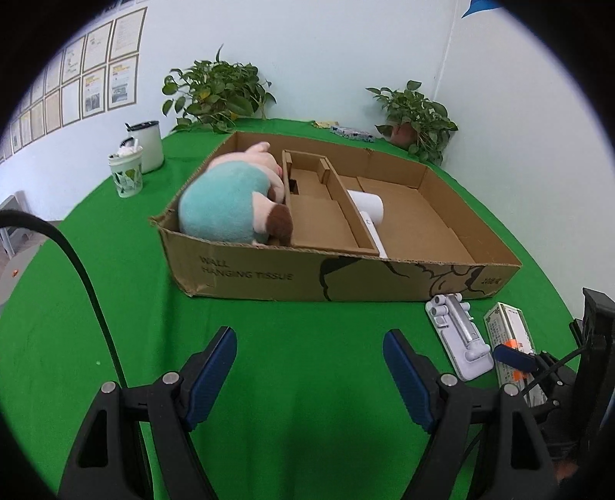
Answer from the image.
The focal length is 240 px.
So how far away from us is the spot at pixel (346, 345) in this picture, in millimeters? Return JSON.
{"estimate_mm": 205}
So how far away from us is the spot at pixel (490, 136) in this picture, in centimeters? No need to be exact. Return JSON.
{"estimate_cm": 63}
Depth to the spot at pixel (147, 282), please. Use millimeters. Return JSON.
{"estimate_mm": 206}
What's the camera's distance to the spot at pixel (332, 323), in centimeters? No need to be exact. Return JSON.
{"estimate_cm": 22}
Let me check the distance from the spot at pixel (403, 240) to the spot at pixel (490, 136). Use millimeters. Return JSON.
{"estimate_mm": 805}
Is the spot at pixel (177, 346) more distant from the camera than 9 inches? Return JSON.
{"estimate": false}
